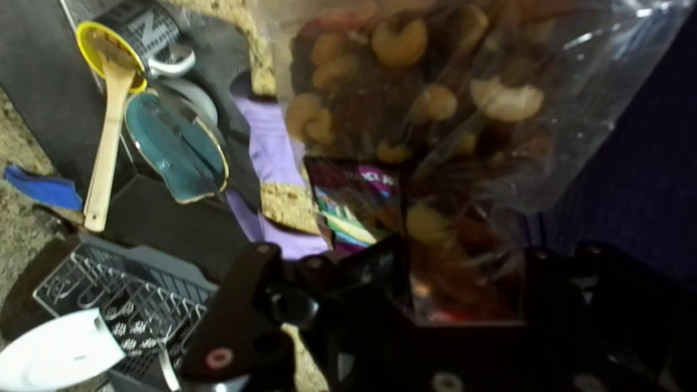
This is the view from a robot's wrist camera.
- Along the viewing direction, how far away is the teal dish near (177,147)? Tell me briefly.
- Looks like 618 mm.
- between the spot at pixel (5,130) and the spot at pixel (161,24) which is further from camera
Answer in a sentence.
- I think the spot at pixel (5,130).
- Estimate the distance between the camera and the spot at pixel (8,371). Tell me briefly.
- Maybe 769 mm.
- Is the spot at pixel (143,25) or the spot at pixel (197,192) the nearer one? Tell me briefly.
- The spot at pixel (143,25), it seems.
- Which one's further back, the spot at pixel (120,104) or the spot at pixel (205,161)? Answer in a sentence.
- The spot at pixel (205,161) is the more distant one.
